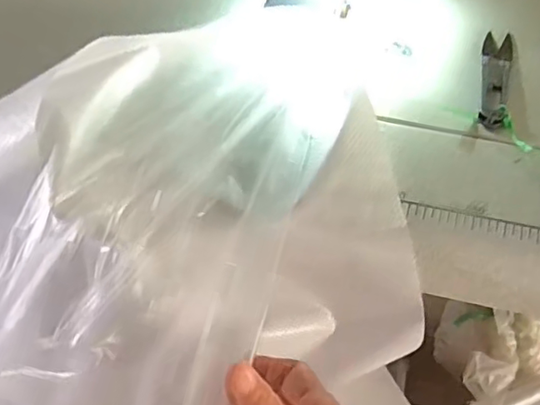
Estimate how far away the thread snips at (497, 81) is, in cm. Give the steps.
Edges: (492, 33), (487, 129)
Actual size ≈ 7.0 cm
Size in the image = √((492 − 487)² + (129 − 33)²) = 96 px
Focal length ≈ 600 px
Distance from the camera = focal length × actual size / size in the image = 600 × 7.0 / 96 = 43.8 cm
